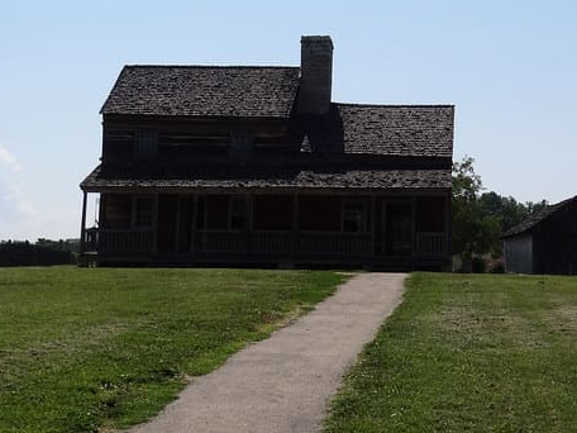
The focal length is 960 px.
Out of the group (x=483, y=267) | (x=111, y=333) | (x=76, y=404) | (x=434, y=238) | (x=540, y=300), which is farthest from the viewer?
(x=483, y=267)

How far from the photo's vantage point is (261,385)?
11.8 meters

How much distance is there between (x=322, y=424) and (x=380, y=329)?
7.57m

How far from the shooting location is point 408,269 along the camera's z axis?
38.1m

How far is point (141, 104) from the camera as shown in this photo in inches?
1665

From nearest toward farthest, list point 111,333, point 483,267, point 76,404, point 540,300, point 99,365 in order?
point 76,404 → point 99,365 → point 111,333 → point 540,300 → point 483,267

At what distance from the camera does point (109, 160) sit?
4187cm

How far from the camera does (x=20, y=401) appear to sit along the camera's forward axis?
10.3 metres

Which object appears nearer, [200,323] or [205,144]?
[200,323]

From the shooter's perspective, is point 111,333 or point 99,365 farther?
point 111,333

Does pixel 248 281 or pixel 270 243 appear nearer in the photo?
pixel 248 281

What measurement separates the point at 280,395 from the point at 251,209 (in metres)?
27.7

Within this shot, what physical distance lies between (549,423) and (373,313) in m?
10.5

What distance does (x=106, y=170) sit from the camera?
4123 cm

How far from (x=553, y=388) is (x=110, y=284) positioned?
52.4 ft

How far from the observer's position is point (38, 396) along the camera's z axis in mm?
10516

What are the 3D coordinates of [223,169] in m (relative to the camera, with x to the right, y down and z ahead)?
(-2.69, -2.00, 40.43)

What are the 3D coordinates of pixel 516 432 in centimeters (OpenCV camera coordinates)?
(222, 209, 924)

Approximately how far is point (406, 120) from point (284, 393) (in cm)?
3171

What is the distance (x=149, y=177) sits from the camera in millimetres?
39789

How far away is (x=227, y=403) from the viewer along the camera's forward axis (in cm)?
1082

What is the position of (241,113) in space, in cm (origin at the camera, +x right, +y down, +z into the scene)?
(-200, -442, 4116)

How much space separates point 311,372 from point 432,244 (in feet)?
85.5
